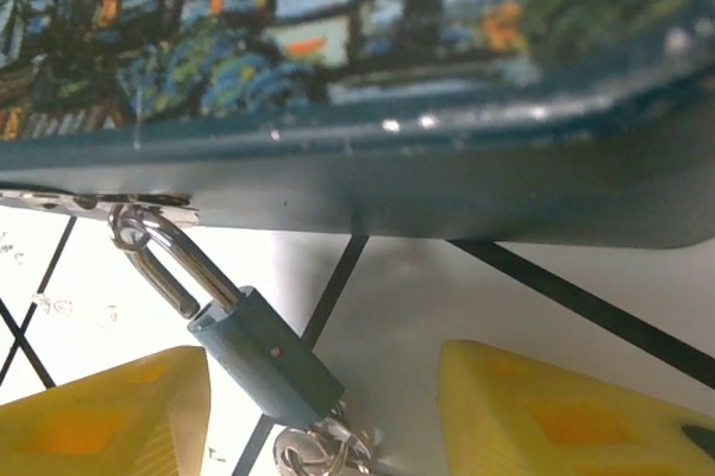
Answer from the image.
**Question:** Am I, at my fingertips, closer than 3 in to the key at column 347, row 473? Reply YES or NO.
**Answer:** YES

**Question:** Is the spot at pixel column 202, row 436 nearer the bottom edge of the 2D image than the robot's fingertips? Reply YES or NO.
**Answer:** YES

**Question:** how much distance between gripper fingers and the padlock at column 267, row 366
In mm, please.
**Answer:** 10 mm

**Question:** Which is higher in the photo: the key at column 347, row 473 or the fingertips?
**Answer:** the fingertips

